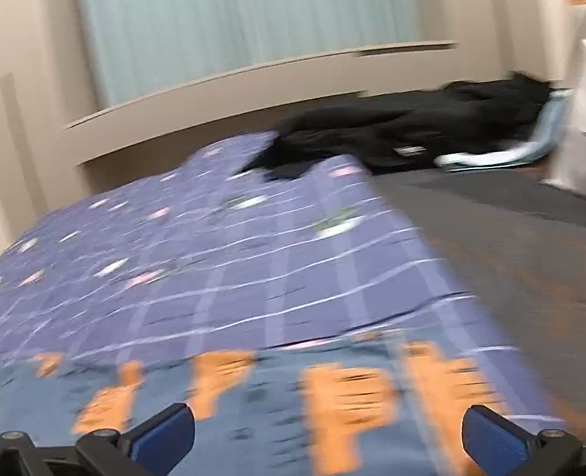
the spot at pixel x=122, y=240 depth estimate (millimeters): 754
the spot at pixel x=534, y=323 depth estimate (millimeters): 302
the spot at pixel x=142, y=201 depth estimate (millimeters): 1043
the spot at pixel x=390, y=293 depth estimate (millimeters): 331
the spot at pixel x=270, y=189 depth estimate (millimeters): 757
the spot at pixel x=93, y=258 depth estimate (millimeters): 689
